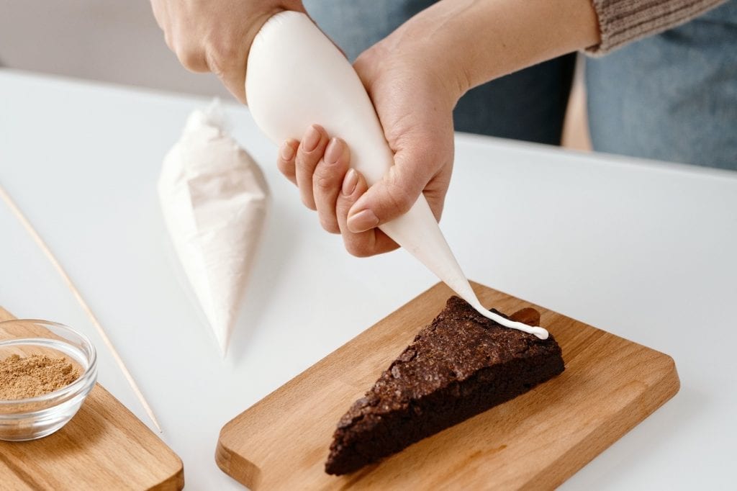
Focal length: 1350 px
1. How far back from the lens is the brownie slice near (442, 382), in millimeters?
653 millimeters
